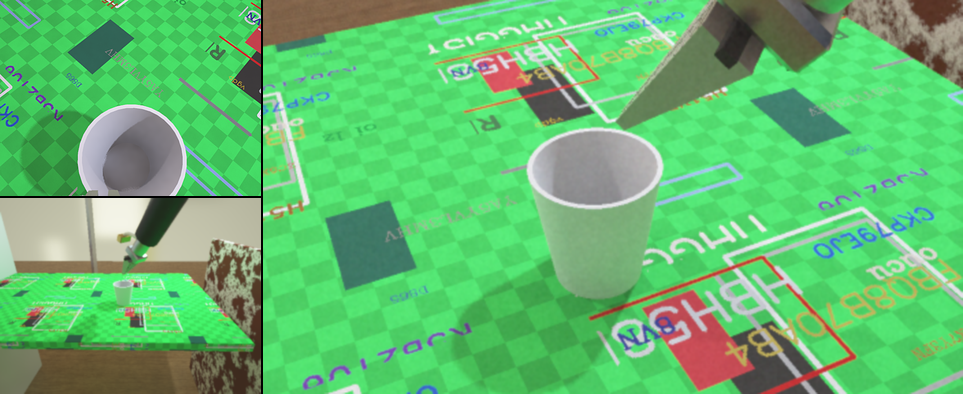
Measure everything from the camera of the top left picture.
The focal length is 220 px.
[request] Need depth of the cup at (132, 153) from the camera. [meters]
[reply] 0.243 meters
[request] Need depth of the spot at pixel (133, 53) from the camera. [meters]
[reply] 0.300 meters
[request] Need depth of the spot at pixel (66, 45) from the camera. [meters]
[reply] 0.296 meters
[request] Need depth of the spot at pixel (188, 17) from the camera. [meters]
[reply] 0.333 meters
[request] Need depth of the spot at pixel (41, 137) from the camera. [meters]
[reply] 0.247 meters
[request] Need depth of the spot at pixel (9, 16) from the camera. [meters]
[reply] 0.307 meters
